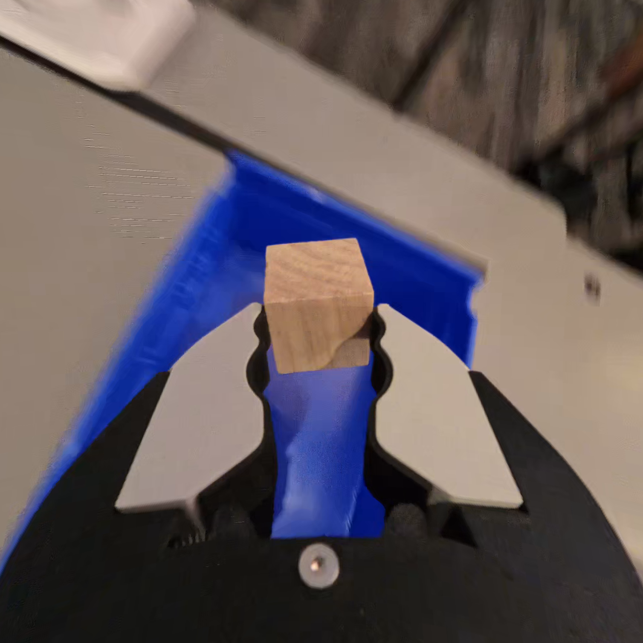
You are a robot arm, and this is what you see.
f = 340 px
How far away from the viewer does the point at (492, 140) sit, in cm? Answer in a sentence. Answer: From the viewpoint of this photo, the point at (492, 140) is 165.1 cm away.
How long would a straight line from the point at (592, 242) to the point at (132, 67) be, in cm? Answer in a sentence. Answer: From the point at (592, 242) to the point at (132, 67) it is 200.1 cm.
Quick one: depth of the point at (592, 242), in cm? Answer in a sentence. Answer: From the lens, the point at (592, 242) is about 166.1 cm away.
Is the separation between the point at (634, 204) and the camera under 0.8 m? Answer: no
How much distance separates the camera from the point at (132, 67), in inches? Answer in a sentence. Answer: The point at (132, 67) lies at roughly 13.5 in from the camera.
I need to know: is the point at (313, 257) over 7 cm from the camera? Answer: yes
